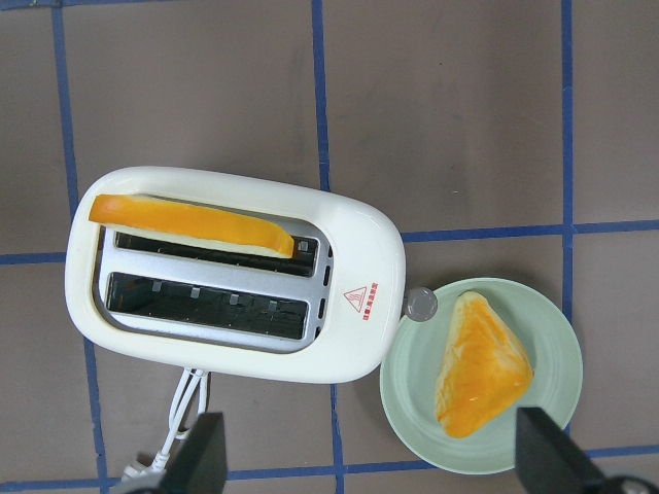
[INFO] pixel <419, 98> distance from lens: 460 mm
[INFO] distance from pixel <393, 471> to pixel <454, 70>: 409 mm
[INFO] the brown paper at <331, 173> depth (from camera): not in the image
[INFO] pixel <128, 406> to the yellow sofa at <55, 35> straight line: no yellow sofa in view
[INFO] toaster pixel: <237, 273>
